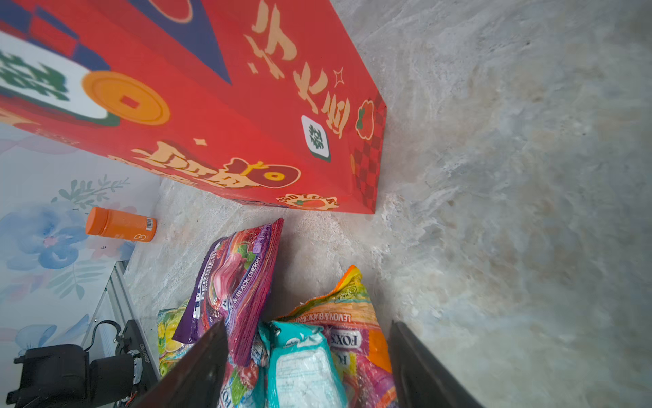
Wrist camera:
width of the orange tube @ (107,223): 5.1 cm
